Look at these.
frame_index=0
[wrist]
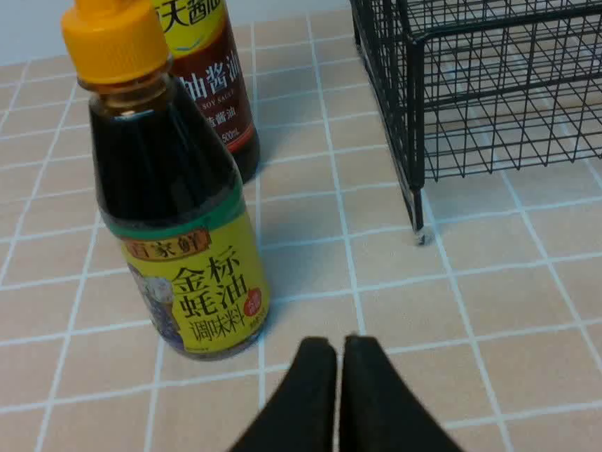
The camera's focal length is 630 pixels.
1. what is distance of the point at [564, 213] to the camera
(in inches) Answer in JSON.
{"estimate_in": 12.8}
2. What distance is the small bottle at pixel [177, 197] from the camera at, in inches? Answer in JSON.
{"estimate_in": 8.8}
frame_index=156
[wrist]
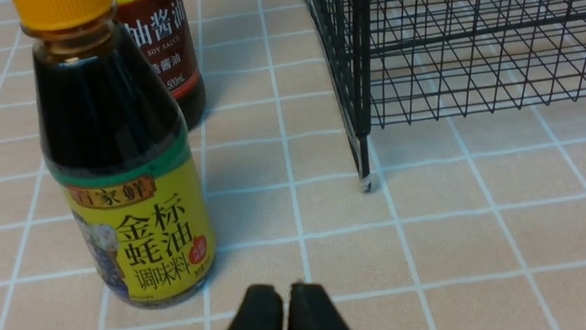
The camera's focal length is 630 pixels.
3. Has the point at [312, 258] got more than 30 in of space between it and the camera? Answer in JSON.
{"estimate": false}
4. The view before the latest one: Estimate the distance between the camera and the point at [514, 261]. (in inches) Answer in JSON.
{"estimate_in": 12.0}
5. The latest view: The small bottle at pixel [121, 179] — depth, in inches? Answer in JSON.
{"estimate_in": 8.9}
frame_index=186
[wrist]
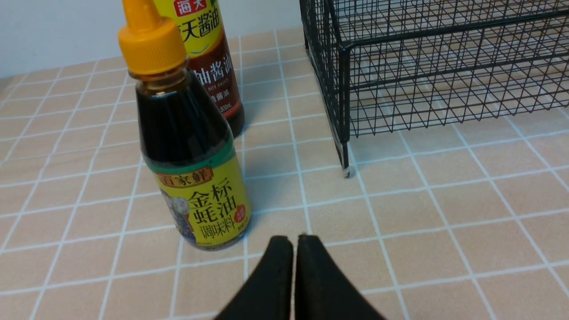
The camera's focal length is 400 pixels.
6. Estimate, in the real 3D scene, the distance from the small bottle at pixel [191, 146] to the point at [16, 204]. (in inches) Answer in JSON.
{"estimate_in": 8.2}
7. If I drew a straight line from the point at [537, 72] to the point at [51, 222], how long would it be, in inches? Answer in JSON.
{"estimate_in": 18.2}
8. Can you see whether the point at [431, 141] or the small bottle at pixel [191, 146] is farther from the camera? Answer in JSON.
{"estimate": "point at [431, 141]"}
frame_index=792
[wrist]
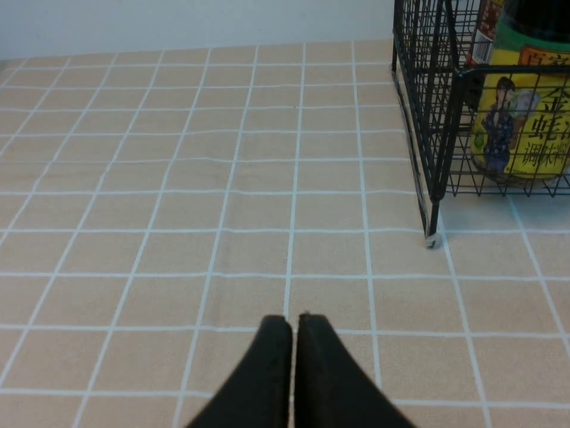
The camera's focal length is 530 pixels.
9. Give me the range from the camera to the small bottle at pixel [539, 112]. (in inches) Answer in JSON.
{"estimate_in": 11.0}
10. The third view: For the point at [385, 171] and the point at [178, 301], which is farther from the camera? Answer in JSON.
{"estimate": "point at [385, 171]"}
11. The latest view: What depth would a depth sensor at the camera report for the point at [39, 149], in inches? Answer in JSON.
{"estimate_in": 16.2}
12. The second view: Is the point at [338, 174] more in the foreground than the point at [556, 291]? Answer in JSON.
{"estimate": false}
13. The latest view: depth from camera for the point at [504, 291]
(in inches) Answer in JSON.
{"estimate_in": 11.6}
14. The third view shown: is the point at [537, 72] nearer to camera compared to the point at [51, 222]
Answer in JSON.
{"estimate": false}
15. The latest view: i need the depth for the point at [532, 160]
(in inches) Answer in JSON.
{"estimate_in": 11.9}
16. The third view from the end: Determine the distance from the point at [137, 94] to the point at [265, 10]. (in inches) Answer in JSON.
{"estimate_in": 10.8}
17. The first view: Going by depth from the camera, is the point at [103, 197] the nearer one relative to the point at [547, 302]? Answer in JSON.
{"estimate": true}
